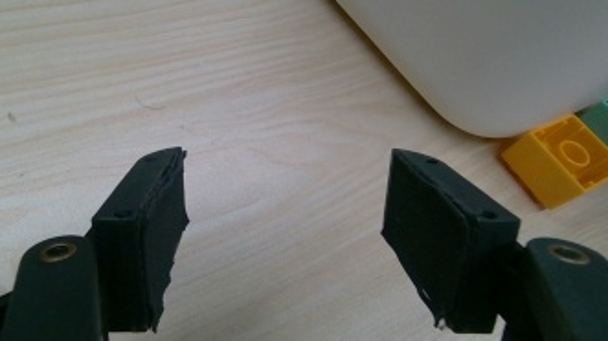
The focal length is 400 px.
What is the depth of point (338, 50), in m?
0.215
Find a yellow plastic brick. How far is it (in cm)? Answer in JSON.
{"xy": [561, 160], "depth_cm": 16.9}
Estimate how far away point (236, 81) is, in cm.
19.2
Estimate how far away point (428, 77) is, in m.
0.185
